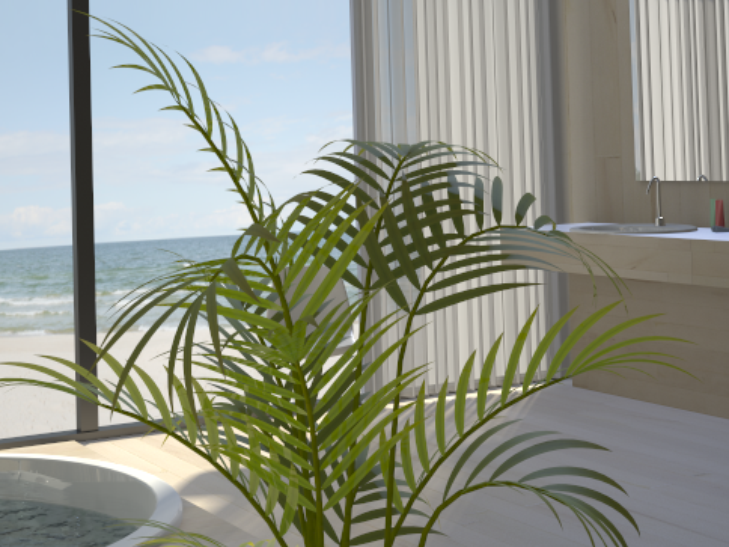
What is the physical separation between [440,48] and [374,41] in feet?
1.23

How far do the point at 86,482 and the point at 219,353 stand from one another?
329 cm

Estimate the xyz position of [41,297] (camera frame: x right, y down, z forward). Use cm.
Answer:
(-380, 29, 1564)

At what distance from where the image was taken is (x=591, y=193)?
6523mm

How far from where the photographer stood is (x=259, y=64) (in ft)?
53.2

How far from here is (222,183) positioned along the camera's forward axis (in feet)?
53.2

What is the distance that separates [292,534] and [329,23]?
42.1 feet

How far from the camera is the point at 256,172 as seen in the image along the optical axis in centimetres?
1631

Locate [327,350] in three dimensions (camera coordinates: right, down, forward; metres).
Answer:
(-0.04, 0.09, 1.55)

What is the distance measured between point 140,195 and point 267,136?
67.4 inches

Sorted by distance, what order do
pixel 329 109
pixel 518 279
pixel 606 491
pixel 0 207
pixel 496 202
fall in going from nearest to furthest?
pixel 496 202 < pixel 606 491 < pixel 518 279 < pixel 0 207 < pixel 329 109

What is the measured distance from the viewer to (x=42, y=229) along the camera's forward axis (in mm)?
15569

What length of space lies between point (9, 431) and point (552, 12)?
1089 centimetres

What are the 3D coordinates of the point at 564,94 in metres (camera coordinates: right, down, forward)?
(0.97, -0.87, 6.51)

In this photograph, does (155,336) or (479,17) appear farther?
(155,336)

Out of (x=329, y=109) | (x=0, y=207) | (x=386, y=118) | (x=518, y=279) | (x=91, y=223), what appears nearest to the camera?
(x=91, y=223)

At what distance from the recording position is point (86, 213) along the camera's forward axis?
543 centimetres

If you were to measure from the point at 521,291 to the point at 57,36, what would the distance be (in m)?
10.4

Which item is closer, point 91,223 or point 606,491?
point 606,491

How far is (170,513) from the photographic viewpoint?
3776 mm

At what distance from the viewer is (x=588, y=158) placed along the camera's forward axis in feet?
21.4

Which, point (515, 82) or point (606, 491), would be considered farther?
point (515, 82)

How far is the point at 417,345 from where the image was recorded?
619 cm
